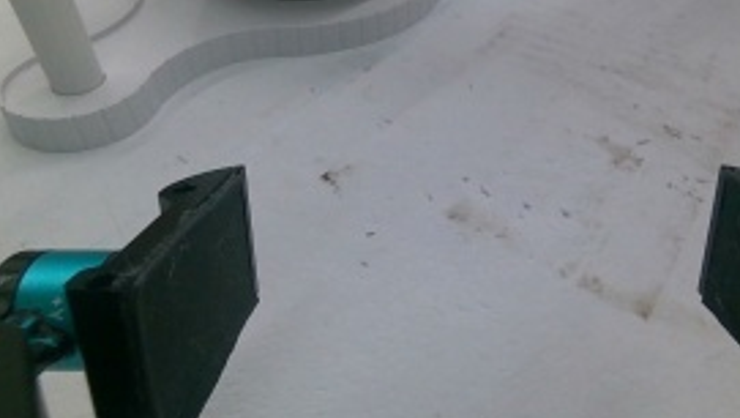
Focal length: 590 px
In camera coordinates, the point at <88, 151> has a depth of 23.9 cm.
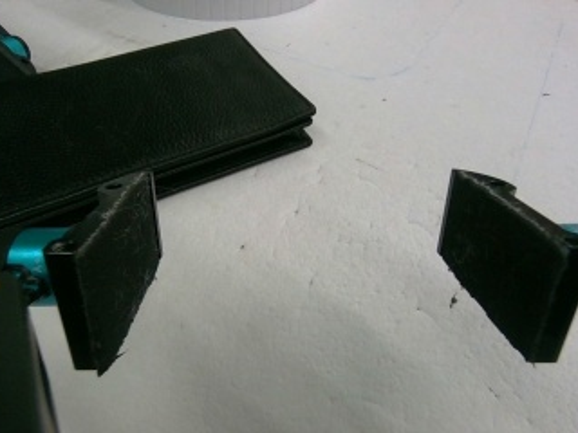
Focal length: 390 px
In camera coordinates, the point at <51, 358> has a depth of 11.9 cm.
